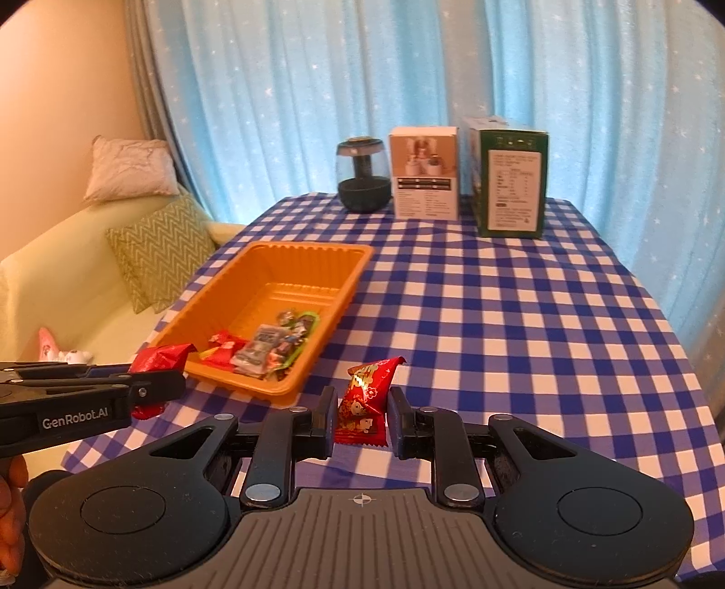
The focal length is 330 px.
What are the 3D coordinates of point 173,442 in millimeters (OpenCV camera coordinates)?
(-48, 33, 73)

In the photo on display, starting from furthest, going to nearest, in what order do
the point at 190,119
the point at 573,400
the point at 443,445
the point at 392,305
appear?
the point at 190,119 → the point at 392,305 → the point at 573,400 → the point at 443,445

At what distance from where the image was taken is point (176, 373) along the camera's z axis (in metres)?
0.19

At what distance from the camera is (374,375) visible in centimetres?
14.3

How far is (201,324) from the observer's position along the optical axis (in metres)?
0.43

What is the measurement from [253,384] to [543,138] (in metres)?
0.57

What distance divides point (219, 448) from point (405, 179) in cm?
66.5

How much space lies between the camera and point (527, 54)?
579mm

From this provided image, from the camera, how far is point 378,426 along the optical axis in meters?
0.13

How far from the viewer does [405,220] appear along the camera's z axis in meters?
0.69

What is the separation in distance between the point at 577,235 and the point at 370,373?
62.9 centimetres

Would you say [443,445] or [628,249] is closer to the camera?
[443,445]

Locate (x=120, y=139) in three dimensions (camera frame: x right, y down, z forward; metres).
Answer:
(-1.130, -0.815, 1.133)

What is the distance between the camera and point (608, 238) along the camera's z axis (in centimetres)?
75.6

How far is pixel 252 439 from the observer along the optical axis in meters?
0.08

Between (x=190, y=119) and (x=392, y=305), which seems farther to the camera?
(x=190, y=119)

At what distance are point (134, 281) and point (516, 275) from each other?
1.33m

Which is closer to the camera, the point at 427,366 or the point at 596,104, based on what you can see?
the point at 427,366

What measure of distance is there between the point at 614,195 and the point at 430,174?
0.55 metres

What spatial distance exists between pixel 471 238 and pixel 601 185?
0.51 metres

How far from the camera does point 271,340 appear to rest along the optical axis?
401 millimetres

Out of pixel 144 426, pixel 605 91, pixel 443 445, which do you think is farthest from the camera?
pixel 605 91

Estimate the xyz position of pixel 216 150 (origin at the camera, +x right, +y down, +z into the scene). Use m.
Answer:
(-0.622, -0.702, 1.242)
